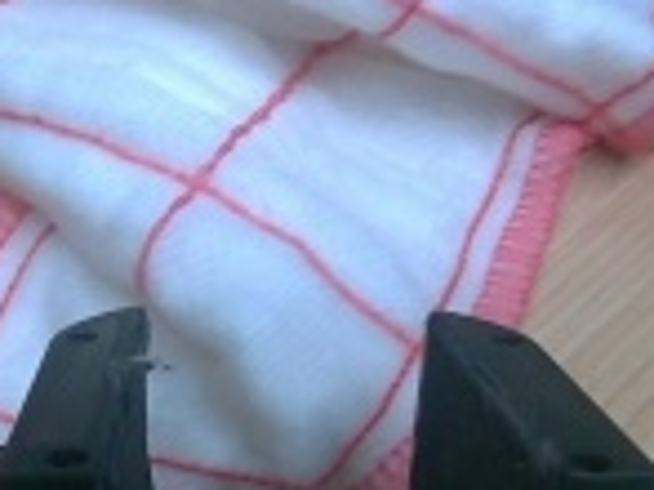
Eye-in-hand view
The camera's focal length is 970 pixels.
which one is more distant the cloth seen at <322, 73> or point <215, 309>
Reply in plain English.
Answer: That's the cloth seen at <322, 73>.
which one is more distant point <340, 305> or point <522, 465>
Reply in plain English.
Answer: That's point <340, 305>.
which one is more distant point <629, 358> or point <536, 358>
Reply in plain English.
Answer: That's point <629, 358>.
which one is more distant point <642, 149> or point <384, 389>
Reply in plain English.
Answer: That's point <642, 149>.
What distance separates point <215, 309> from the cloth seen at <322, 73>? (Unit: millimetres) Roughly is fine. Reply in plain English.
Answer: Somewhere around 58 mm.
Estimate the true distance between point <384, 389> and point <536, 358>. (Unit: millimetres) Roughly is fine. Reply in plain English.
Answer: Best guess: 39 mm.
